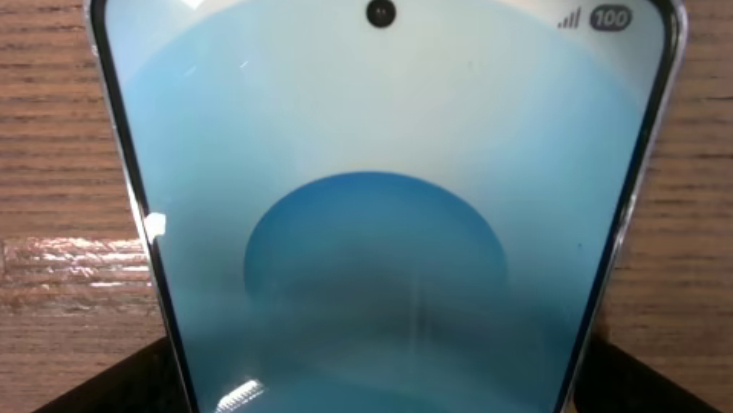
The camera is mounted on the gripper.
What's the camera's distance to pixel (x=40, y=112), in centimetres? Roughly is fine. ~7 centimetres
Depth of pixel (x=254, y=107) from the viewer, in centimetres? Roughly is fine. ~6 centimetres
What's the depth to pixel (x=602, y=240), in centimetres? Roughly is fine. ~7 centimetres
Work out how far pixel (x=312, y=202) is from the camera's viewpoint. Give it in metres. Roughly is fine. ~0.07 metres
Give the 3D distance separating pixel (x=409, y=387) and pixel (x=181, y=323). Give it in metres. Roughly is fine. ~0.04 metres
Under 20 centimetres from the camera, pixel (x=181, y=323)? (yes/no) yes
